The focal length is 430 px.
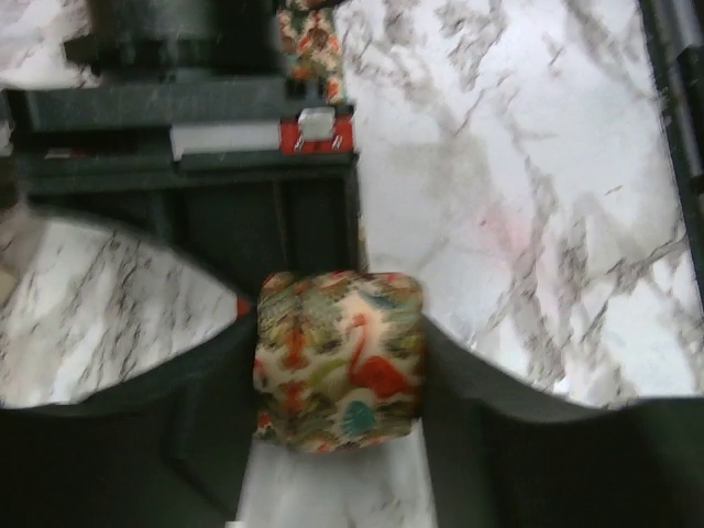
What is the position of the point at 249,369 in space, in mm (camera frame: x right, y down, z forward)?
(-31, 29, 125)

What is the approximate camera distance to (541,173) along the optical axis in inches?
8.72

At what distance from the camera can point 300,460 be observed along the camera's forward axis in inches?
6.38

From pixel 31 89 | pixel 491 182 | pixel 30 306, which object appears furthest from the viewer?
pixel 491 182

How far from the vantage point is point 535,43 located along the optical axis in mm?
256

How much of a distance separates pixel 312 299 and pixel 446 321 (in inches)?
3.30

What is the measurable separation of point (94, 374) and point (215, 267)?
0.239 feet

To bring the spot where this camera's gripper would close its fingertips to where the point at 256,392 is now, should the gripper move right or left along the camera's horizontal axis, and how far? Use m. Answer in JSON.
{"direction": "left", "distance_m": 0.023}

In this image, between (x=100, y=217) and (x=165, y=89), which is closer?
(x=165, y=89)

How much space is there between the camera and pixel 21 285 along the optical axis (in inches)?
6.90

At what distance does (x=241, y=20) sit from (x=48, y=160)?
0.067 meters

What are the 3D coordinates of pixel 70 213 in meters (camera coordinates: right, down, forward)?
(-0.085, -0.017, 0.128)

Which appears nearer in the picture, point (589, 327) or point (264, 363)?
point (264, 363)

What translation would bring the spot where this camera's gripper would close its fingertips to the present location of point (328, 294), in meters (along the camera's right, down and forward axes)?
(-0.001, -0.012, -0.025)

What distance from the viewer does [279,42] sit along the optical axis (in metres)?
0.136

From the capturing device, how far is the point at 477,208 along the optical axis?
210mm

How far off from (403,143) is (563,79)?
110 millimetres

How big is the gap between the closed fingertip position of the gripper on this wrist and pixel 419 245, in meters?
0.069

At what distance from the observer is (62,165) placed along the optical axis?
120mm

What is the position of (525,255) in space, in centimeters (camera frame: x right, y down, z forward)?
(8.0, -0.6, 20.3)

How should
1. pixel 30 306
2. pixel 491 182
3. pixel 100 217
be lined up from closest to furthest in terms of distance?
pixel 100 217
pixel 30 306
pixel 491 182

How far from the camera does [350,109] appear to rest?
0.120 m

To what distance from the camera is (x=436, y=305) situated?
190 mm

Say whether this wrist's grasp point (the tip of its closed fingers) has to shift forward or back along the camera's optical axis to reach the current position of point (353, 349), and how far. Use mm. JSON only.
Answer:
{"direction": "back", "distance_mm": 31}

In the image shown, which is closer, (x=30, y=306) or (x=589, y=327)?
(x=30, y=306)

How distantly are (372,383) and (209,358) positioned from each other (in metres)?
0.045

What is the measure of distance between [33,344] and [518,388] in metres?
0.179
